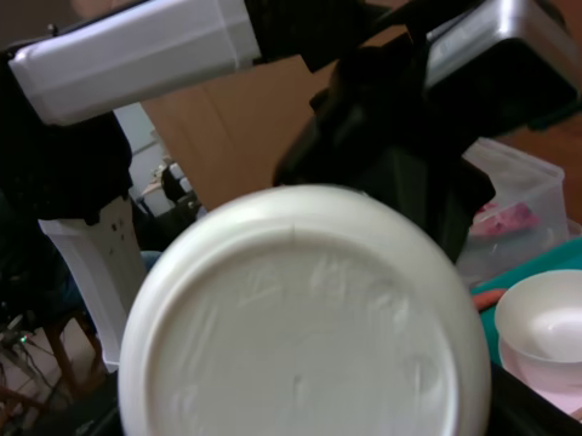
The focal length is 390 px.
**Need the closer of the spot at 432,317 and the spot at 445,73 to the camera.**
the spot at 432,317

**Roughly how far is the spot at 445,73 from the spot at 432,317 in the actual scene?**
approx. 11.7cm

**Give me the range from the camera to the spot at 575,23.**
approx. 59.3cm

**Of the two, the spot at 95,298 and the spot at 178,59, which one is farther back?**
the spot at 95,298

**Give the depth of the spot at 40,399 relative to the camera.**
approx. 219.1cm

